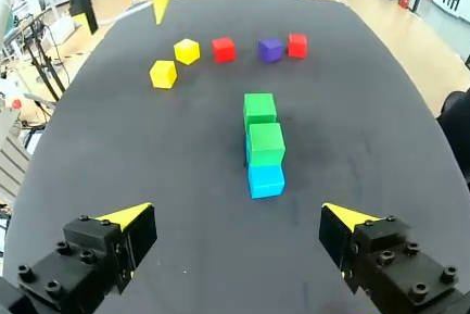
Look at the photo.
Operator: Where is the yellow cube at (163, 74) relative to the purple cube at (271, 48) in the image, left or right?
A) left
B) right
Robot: A
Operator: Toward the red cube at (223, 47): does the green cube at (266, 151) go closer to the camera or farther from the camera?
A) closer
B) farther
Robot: B
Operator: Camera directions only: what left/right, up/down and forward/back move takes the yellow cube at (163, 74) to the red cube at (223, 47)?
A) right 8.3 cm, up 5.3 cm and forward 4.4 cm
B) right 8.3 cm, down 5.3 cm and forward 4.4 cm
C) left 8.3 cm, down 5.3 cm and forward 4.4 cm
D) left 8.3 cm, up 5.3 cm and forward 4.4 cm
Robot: A
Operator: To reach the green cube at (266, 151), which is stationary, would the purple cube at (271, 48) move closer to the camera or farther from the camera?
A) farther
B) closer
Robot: B
